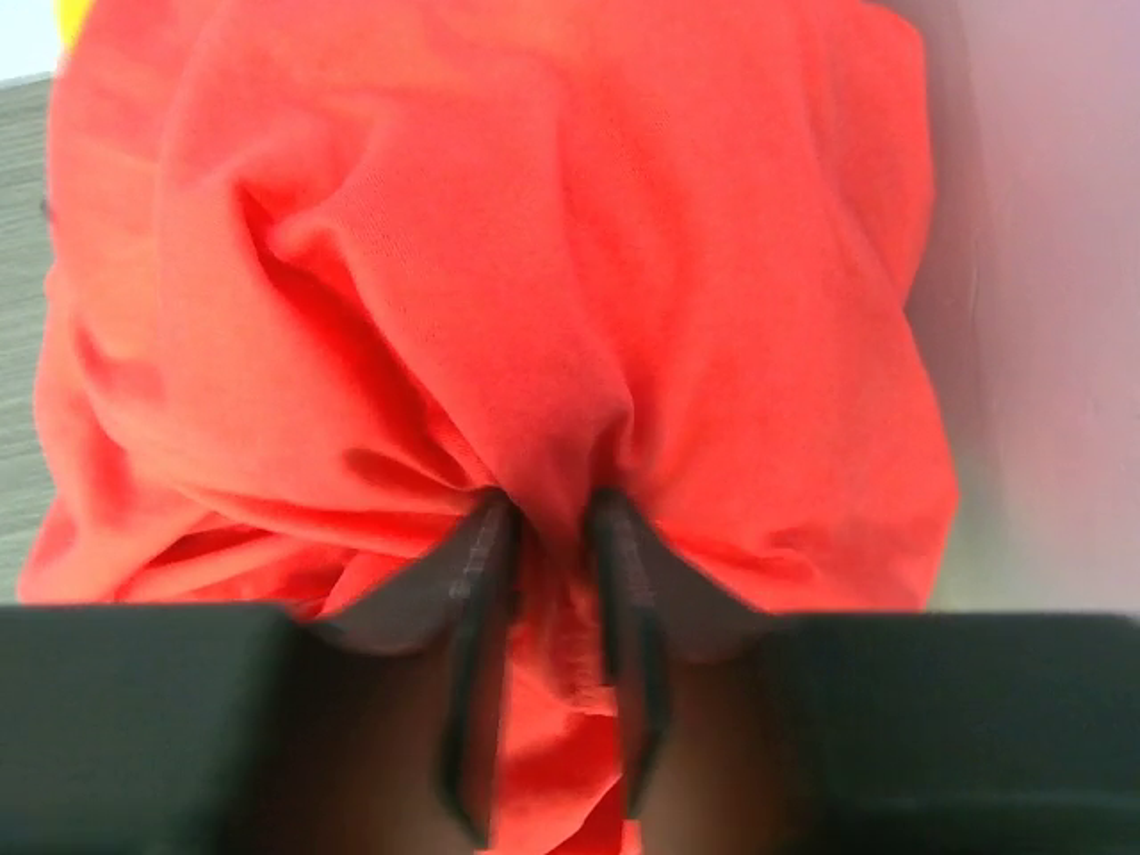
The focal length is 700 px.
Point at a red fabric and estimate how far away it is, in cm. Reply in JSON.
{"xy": [398, 257], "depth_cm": 13.2}
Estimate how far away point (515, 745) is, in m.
0.163
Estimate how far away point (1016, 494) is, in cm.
19.2
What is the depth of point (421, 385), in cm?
14.4
